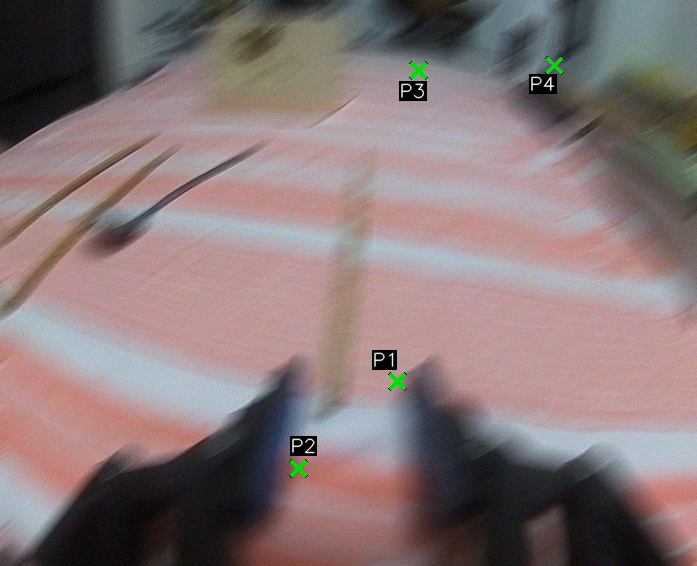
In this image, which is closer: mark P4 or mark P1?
Mark P1.
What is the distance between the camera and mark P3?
68.1 cm.
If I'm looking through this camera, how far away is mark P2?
10.3 cm.
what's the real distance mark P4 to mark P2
90.6 cm.
